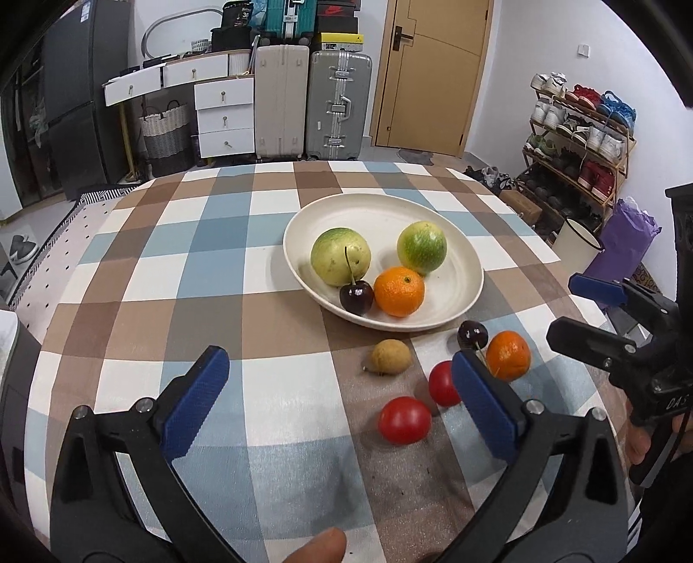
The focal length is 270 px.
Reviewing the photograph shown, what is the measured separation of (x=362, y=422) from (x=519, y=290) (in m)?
0.29

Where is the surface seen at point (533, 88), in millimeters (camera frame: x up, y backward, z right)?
(1376, -1220, 1448)

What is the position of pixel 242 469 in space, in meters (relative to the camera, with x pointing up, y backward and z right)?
(-0.148, -0.150, -0.073)

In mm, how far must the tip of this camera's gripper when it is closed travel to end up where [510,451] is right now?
94

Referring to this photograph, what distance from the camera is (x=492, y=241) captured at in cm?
39.8

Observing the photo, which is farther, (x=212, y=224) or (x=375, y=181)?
(x=375, y=181)

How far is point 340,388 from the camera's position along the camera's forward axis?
21.2 cm

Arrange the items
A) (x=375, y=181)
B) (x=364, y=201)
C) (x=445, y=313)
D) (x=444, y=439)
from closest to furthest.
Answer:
(x=444, y=439) < (x=445, y=313) < (x=364, y=201) < (x=375, y=181)

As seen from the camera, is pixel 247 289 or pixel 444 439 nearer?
pixel 444 439

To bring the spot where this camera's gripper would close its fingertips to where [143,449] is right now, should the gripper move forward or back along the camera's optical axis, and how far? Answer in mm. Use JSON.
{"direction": "back", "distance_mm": 88}

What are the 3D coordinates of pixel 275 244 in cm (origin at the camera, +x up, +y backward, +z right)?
(3.6, -33.5, -8.3)

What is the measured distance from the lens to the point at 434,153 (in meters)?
2.44

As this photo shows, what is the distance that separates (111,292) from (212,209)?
20.5 centimetres

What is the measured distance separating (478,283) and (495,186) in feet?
6.64

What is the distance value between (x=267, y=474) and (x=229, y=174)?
496 millimetres

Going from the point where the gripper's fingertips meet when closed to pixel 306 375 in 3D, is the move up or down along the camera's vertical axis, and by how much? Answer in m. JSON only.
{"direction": "down", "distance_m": 0.054}

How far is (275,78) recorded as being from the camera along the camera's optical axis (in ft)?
4.44

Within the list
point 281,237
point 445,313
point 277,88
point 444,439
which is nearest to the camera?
point 444,439

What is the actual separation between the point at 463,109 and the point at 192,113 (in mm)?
2508

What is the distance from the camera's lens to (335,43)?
4.208 ft

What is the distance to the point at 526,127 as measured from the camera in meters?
1.65

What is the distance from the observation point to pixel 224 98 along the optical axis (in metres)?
1.39

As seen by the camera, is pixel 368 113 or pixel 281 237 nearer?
pixel 281 237

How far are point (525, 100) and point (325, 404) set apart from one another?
2689 millimetres

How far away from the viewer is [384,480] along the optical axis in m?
0.15

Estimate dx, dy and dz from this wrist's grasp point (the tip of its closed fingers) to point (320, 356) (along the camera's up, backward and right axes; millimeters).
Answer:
(-41, -102, -17)

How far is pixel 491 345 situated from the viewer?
22.1 centimetres
